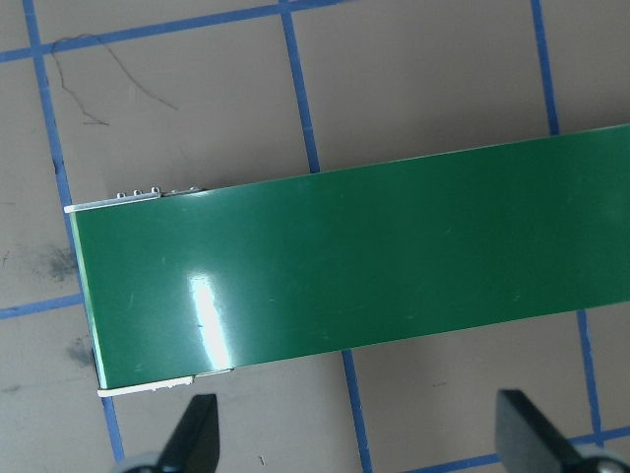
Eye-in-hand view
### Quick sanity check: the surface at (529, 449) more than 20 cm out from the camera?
no

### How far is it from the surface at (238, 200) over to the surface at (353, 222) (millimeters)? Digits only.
97

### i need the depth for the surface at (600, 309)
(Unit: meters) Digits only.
0.459

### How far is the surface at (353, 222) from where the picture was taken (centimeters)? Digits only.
37.8

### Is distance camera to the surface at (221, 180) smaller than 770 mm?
yes

